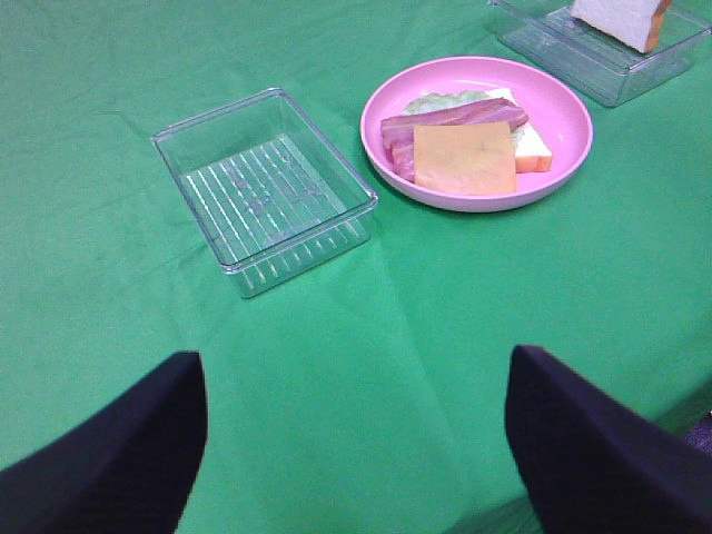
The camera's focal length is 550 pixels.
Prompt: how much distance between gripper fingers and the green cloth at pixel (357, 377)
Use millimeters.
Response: 274 mm

